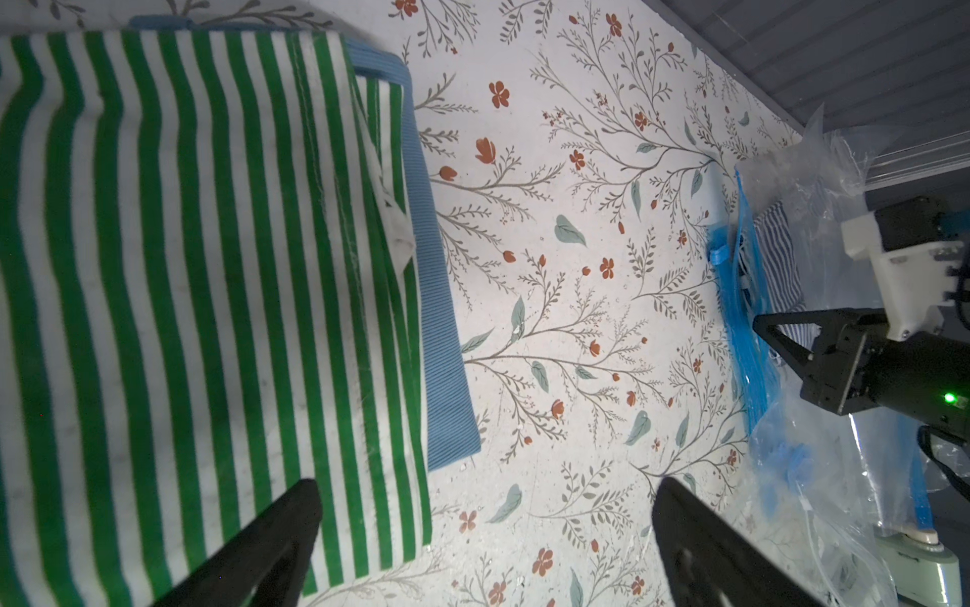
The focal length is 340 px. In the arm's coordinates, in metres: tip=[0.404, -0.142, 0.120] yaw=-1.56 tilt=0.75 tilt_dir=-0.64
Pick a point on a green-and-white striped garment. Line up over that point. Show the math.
Green-and-white striped garment: pixel (210, 332)
Going straight down, the gripper lands at: (420, 445)
Error right in the picture ≈ -0.072 m
Error up in the picture ≈ 0.043 m
Picture right, in the arm's axes = (cos(yaw), sin(yaw)) = (cos(-1.56), sin(-1.56)) = (0.011, -1.000)
Picture up, in the arm's axes = (-sin(yaw), cos(yaw)) = (1.000, 0.011)
Move = error right × picture right + error up × picture up = -0.072 × (0.011, -1.000) + 0.043 × (1.000, 0.011) = (0.042, 0.072) m
Target = tip + move = (0.404, -0.142) + (0.042, 0.072) = (0.446, -0.070) m
Length of the move = √(0.042² + 0.072²) = 0.083 m
Lined up before the move (within 0.02 m)? 0.083 ≥ 0.02, so no
